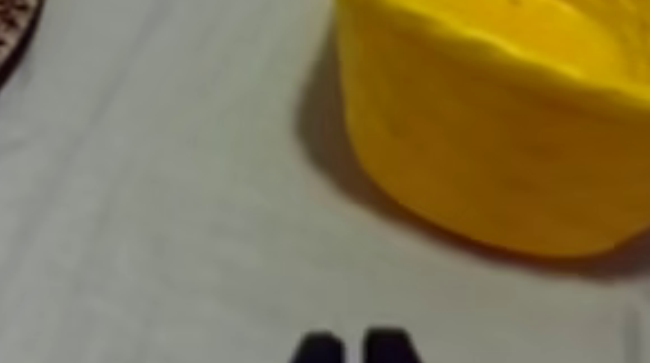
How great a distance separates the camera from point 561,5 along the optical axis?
0.460 m

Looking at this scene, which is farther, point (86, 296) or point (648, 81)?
point (648, 81)

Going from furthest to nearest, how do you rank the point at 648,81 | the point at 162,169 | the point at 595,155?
the point at 648,81 > the point at 162,169 > the point at 595,155

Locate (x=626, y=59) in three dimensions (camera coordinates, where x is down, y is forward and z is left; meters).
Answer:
(-0.065, 0.436, -0.157)

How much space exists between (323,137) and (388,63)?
0.271ft

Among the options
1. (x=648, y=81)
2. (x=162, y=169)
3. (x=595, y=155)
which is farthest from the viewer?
(x=648, y=81)

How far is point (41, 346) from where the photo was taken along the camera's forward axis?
0.274 metres

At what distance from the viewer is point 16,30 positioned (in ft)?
1.149

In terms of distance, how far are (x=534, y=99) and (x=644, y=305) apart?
121 millimetres

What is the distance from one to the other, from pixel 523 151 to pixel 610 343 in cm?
9.1

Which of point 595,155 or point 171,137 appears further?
point 171,137

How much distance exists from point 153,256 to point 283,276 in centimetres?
4.7

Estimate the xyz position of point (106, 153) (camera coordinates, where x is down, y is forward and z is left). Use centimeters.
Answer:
(-1.1, 33.4, 8.5)

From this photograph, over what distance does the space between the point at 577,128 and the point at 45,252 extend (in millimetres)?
187

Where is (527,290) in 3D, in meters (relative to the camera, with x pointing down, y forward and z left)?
(0.042, 0.330, -0.078)

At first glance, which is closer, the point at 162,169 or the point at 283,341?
the point at 283,341

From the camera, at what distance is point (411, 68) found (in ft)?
0.919

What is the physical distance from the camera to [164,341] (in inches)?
11.26

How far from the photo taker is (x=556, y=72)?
25.8 cm

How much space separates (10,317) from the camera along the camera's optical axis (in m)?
0.279

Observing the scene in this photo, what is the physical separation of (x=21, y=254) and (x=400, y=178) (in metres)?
0.142

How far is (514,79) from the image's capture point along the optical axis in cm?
26.3

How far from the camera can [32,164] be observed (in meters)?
0.323
